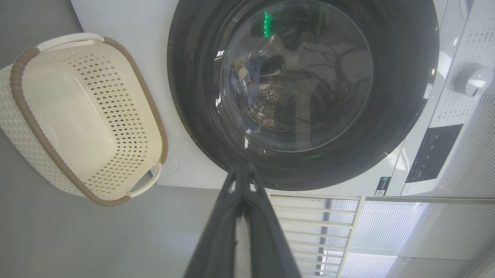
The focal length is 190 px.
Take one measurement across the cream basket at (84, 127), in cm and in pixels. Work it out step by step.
Physical size ≈ 27.4 cm
Endpoints: (42, 43), (122, 203)
Size in pixels = sqrt((122 - 42)^2 + (203 - 43)^2) = 179 px
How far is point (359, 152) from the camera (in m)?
0.375
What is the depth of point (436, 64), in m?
0.271
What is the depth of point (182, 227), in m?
0.793
